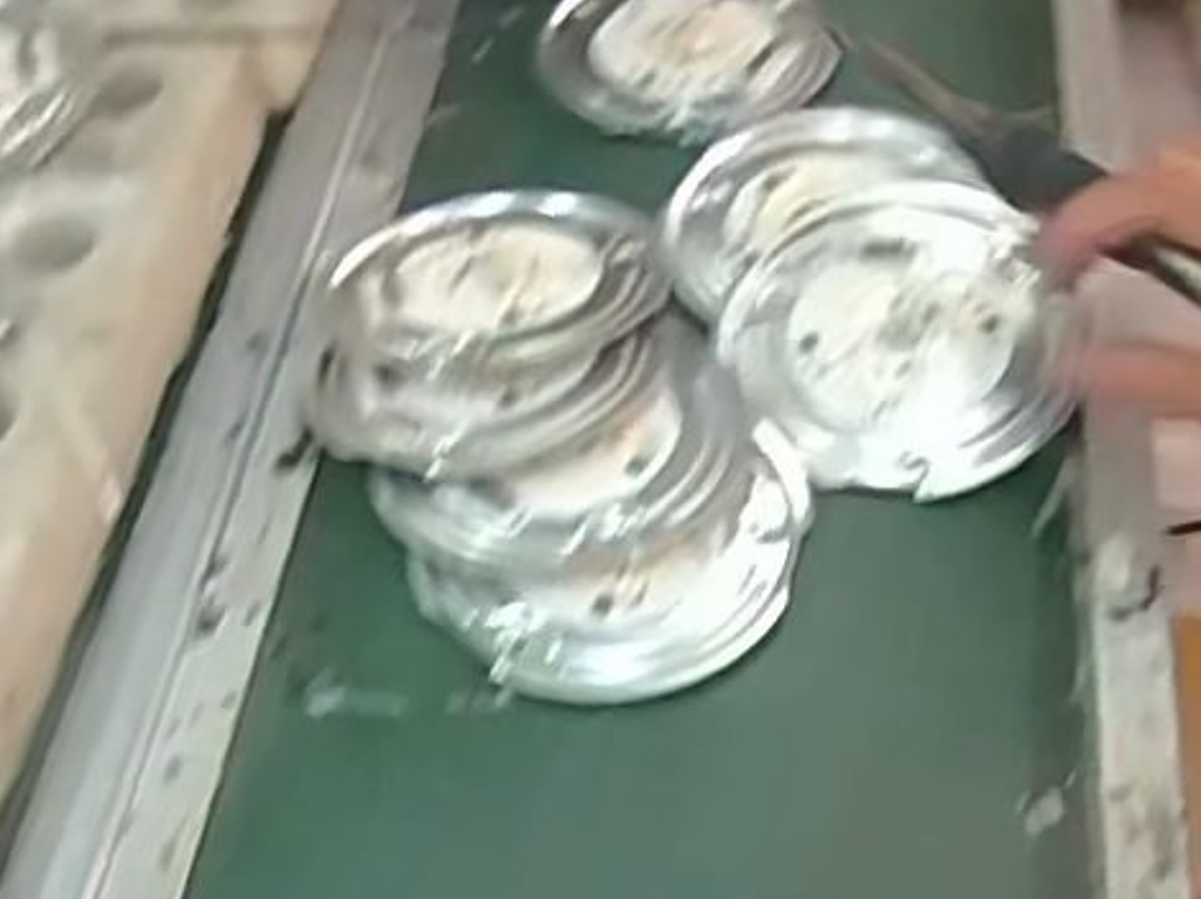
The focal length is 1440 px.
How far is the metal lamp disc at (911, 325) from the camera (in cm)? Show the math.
Edge pixels: (714, 347), (1050, 347)
True size ≈ 10.0 cm
Size in the image = 1050 − 714 = 336 px
Depth = focal length × true size / size in the image = 1440 × 10.0 / 336 = 42.9 cm
